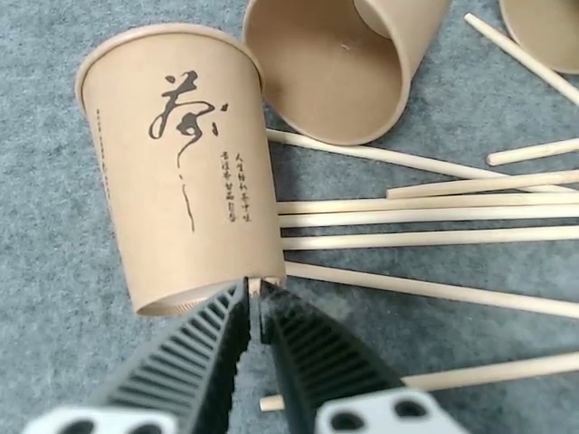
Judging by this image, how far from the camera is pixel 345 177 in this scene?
0.473 feet

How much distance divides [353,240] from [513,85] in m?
0.09

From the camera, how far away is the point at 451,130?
14.6 cm

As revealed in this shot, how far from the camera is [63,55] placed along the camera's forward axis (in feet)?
0.53

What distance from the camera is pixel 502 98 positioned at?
149 millimetres

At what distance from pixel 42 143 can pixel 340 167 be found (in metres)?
0.11

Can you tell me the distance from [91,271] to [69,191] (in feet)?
0.10

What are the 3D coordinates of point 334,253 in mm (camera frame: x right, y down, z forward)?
(18, 14, 139)

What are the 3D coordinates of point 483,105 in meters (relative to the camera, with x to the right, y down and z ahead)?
(0.073, -0.039, 0.149)

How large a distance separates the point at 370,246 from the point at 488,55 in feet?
0.28

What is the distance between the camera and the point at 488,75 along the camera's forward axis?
0.498ft

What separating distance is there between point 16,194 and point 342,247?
11.8 cm

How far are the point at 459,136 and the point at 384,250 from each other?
48 mm

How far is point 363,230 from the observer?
0.461 feet

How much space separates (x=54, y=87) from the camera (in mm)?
159

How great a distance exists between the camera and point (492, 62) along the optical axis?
0.505ft

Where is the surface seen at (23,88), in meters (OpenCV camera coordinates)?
(-0.099, -0.048, 0.159)

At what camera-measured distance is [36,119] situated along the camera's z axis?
0.16m
